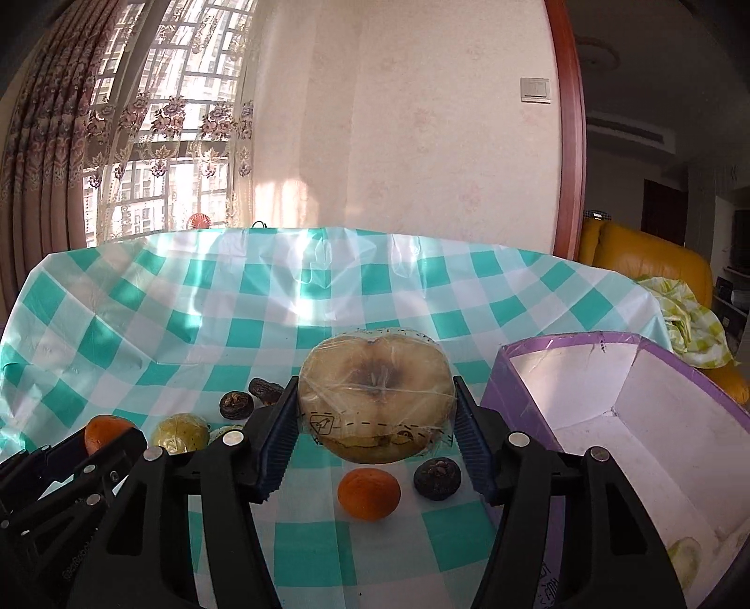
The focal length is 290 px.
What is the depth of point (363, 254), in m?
0.522
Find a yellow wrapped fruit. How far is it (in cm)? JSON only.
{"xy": [180, 433], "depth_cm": 20.3}
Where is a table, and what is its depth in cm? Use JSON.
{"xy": [140, 328], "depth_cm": 32.0}
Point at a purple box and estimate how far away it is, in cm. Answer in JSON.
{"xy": [553, 369], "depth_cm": 24.5}
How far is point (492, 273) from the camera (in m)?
0.533
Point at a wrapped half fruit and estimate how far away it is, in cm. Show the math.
Location: (377, 375)
Endpoints: (299, 402), (455, 391)
Size in the image = sqrt((455 - 299)^2 + (402 - 391)^2) = 156 px
Real size ≈ 5.7 cm
Depth = focal length * real size / size in the image = 290 * 5.7 / 156 = 10.6 cm
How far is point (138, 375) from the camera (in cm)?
29.9
